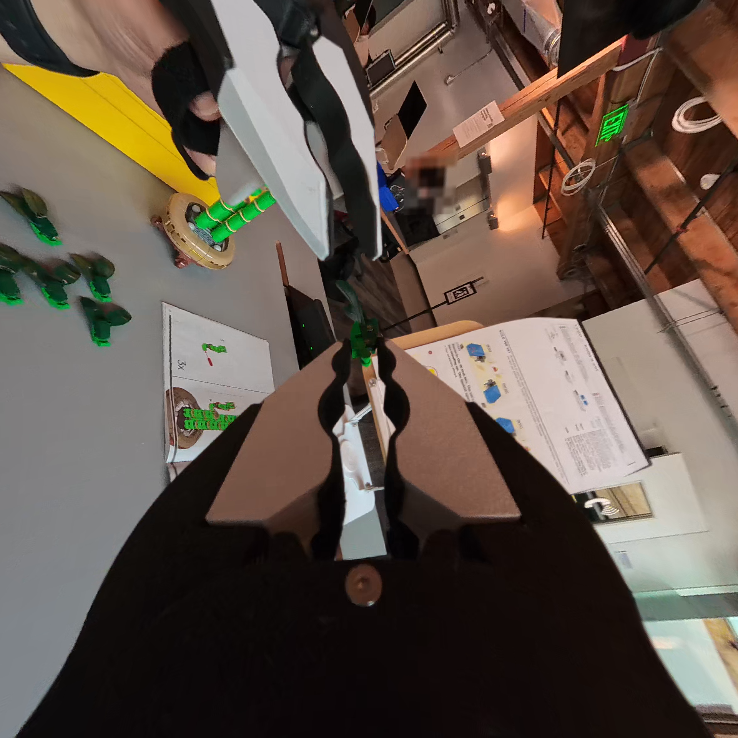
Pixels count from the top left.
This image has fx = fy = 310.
Tell me the distance between the grey table located at (x=80, y=399) and the open instruction booklet located at (x=215, y=380). Answer in centimeters.
14.5 cm
From this vantage point, how far off is the grey table located at (x=80, y=399), in centimeters?
27.3 cm
Judging from the image, how far is the bamboo model located at (x=201, y=236) from the spot at pixel (x=280, y=580), in centimeters?
46.5 cm
i need the depth for the spot at pixel (x=245, y=306)
Answer in centimeters.
51.6 cm
Depth to the open instruction booklet located at (x=215, y=380), please. Answer in centimeters.
40.8 cm
How far are the spot at pixel (x=213, y=94) and the spot at pixel (x=386, y=333) from each other, in centimeters?
370.0 cm
What is the true 3D distance from the spot at pixel (x=525, y=419) to the spot at pixel (x=562, y=358), in centimeters?
13.9 cm
From where this photo was taken, how far away is the bamboo model located at (x=201, y=236), in centimeters?
41.0 cm
